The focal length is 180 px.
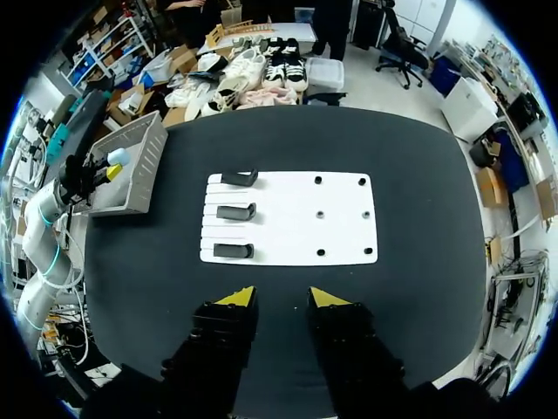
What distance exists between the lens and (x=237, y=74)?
631 millimetres

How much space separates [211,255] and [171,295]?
0.12 metres

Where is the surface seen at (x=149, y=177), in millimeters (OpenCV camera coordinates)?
(-294, -91, 320)

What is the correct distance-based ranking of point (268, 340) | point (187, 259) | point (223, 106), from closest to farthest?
point (268, 340) < point (187, 259) < point (223, 106)

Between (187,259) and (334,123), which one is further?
(334,123)

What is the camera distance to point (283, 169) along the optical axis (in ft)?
1.07

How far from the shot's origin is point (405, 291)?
0.866 ft

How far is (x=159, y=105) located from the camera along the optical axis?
109.3cm

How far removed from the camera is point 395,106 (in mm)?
1298

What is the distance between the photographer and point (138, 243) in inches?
12.21

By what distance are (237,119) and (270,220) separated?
25.2cm

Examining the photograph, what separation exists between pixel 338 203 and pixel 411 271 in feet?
0.62

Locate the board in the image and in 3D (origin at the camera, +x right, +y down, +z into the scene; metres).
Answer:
[288, 218], at (0.008, -0.001, 0.297)

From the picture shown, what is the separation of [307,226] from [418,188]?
25.7 centimetres

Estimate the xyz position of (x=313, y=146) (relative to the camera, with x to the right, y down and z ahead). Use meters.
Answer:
(0.059, -0.142, 0.336)

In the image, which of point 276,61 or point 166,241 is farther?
point 276,61

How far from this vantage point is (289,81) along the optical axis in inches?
25.37

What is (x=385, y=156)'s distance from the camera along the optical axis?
325 mm
